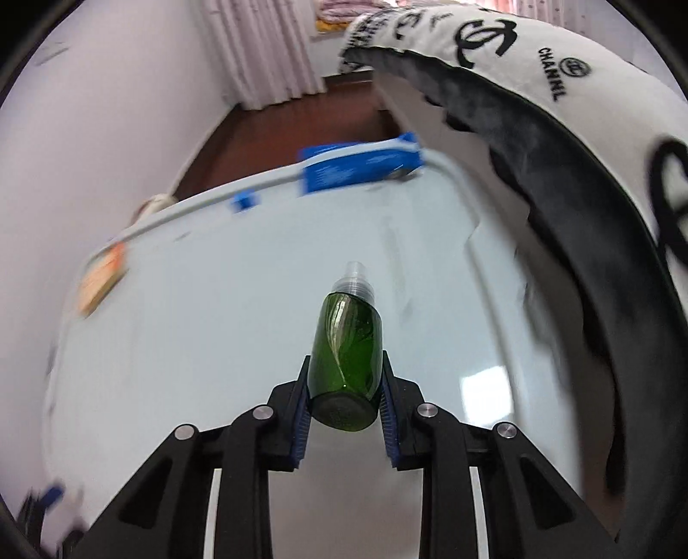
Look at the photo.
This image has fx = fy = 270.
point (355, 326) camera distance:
4.0 in.
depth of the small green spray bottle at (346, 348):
3.7 in.
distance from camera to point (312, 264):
8.7 in.
